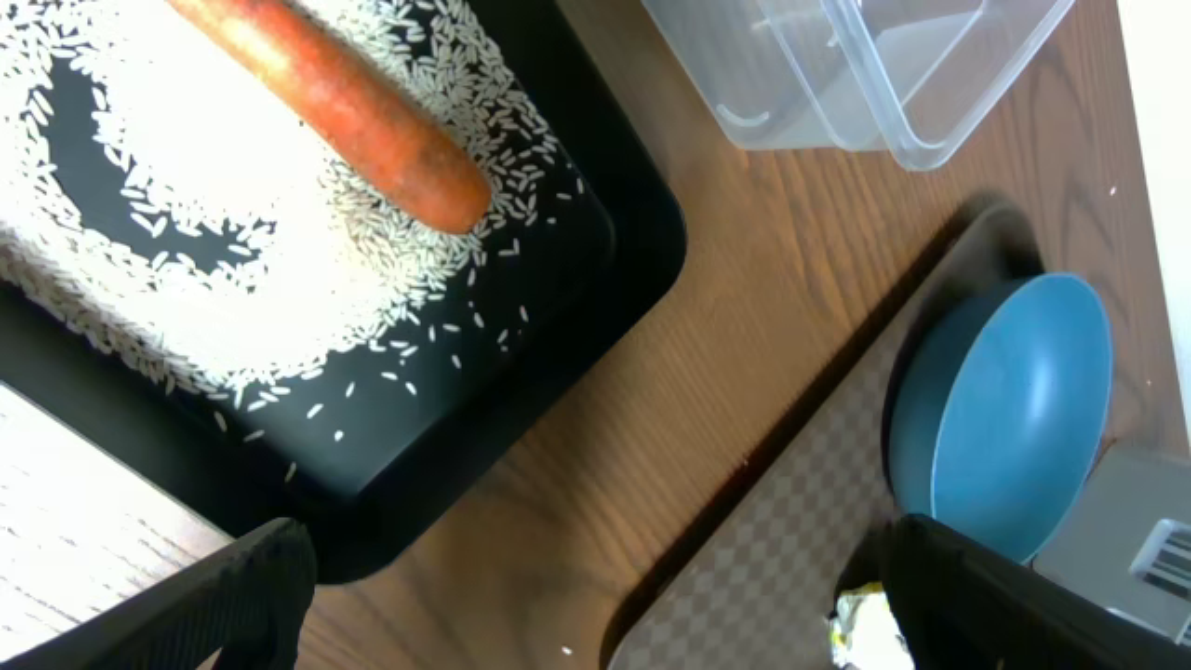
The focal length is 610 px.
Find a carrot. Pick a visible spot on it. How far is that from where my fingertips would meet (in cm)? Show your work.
Where the fingertips would meet: pixel (593, 550), depth ≈ 9.5 cm
Carrot: pixel (386, 138), depth ≈ 18.8 cm
Forward = object depth − fingertip depth = 18.8 − 9.5 = 9.3 cm
Right of the fingertips ≈ -6.6 cm
Down from the fingertips ≈ -9.6 cm
Total distance = √(forward² + right² + down²) = √(9.3² + (-6.6)² + (-9.6)²) = 14.9 cm
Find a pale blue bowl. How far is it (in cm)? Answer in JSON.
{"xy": [1007, 384], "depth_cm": 42.6}
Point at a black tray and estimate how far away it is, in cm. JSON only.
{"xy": [369, 495], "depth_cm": 23.0}
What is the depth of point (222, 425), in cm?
20.6
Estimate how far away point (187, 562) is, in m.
0.21
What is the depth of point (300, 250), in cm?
20.7
